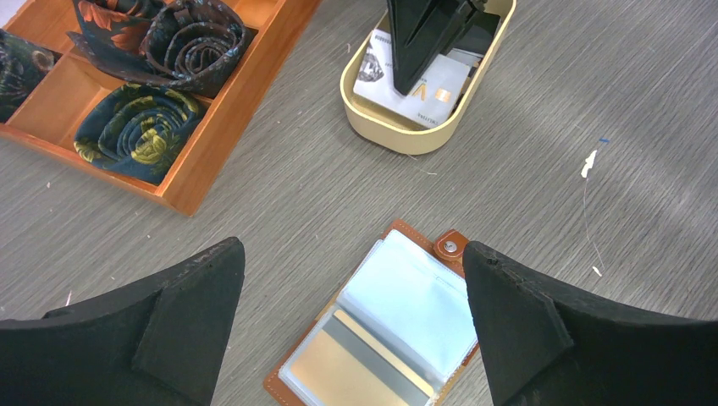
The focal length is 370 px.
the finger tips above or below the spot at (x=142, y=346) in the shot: above
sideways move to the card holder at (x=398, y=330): right by 3.0cm
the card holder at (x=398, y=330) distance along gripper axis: 1.6cm
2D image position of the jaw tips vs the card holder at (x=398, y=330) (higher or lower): higher
